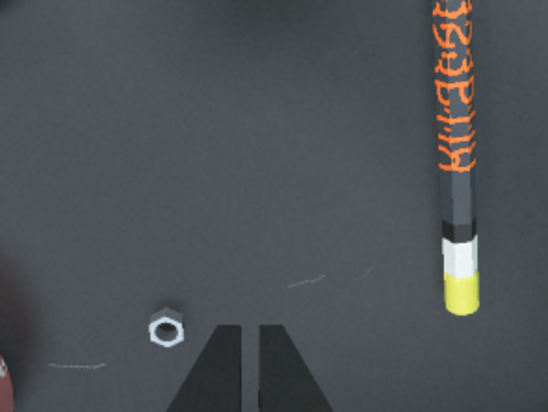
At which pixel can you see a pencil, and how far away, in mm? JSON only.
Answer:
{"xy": [454, 73], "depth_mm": 189}

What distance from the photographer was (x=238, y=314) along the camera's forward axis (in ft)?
0.758

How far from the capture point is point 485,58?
0.644 ft

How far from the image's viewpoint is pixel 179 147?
0.677ft

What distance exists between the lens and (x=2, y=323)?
232mm

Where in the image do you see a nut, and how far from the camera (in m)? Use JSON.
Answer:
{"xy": [164, 334], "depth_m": 0.232}

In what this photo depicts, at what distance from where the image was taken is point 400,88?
0.200 metres

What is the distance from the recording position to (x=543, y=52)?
19.6 cm

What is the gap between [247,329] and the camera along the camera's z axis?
0.766 ft

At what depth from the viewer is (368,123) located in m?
0.204
